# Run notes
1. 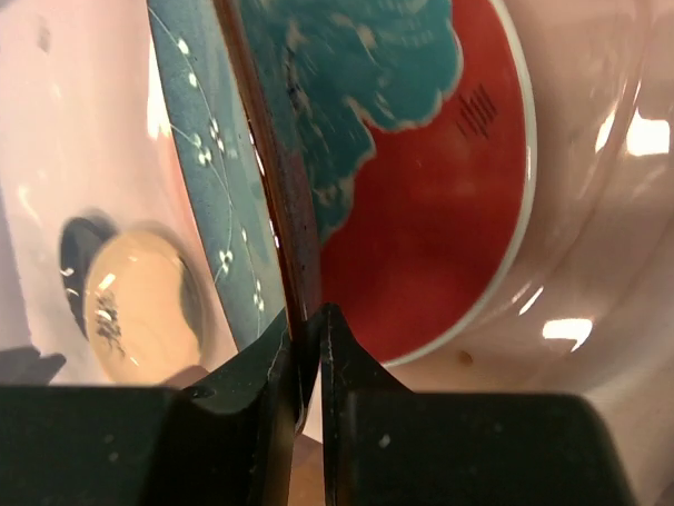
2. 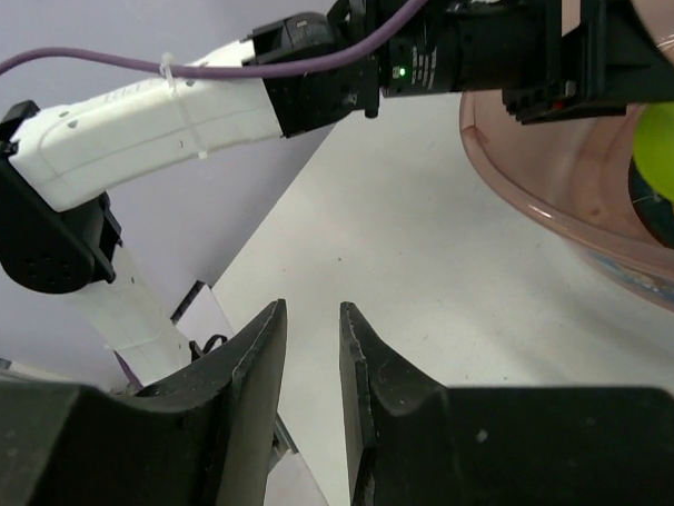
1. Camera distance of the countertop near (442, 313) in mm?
480mm
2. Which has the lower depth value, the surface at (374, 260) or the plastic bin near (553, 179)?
the plastic bin near (553, 179)
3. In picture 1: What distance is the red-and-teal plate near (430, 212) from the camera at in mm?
204mm
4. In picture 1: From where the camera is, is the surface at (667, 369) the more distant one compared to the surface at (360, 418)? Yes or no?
yes
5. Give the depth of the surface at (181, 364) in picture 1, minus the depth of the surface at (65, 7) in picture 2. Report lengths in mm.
-226mm
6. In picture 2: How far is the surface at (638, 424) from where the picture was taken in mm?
32mm
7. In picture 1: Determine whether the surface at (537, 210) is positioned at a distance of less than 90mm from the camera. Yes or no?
no
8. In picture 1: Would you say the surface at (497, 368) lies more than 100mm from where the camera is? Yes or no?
yes
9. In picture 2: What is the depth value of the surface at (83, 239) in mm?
334mm
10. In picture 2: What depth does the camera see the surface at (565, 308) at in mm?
397mm
